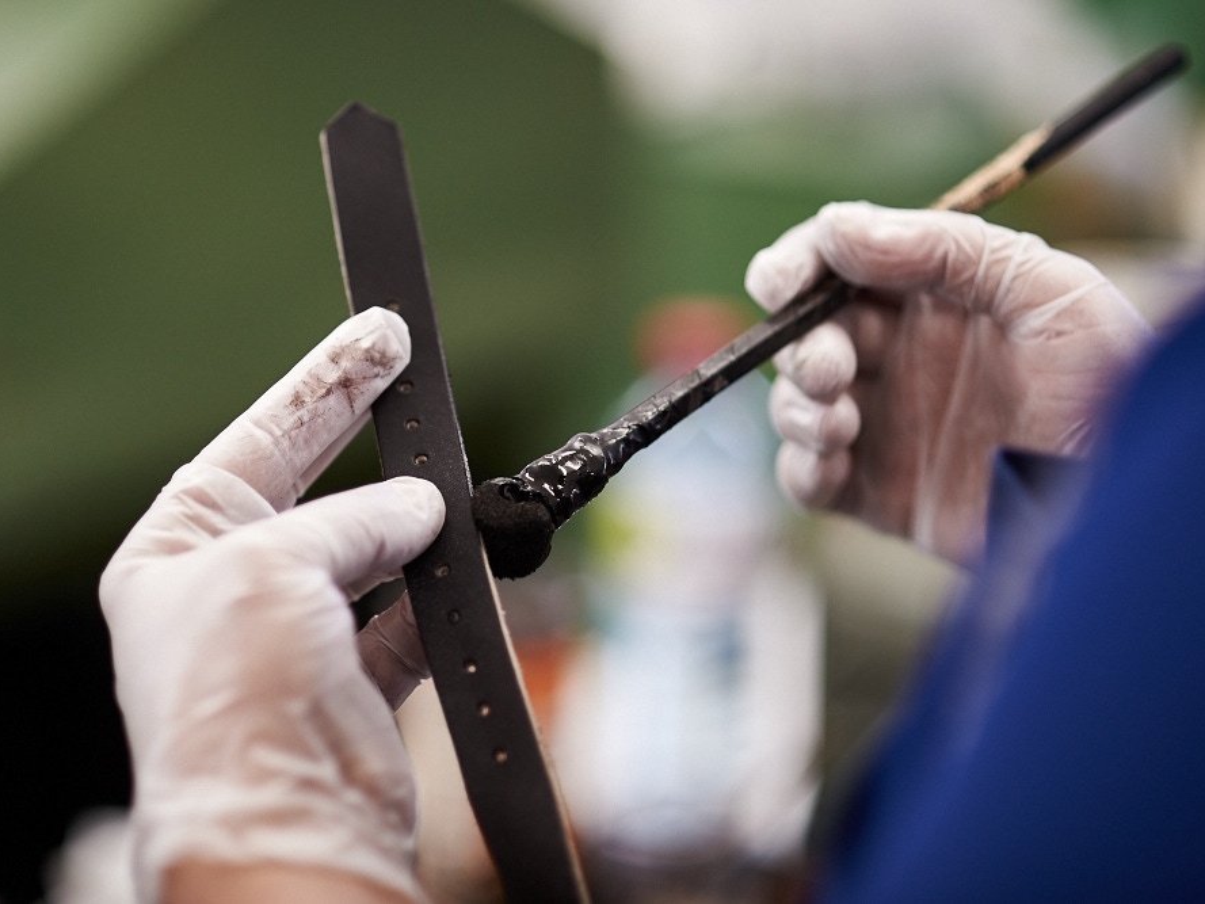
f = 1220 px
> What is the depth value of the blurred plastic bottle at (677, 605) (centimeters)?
51.6 centimeters
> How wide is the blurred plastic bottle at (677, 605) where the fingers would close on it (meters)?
0.065 meters
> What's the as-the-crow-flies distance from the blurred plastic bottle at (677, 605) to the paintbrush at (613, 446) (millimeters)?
267 millimeters
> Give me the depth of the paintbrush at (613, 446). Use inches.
10.2 inches
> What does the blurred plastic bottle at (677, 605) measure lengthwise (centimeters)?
23.8 centimeters
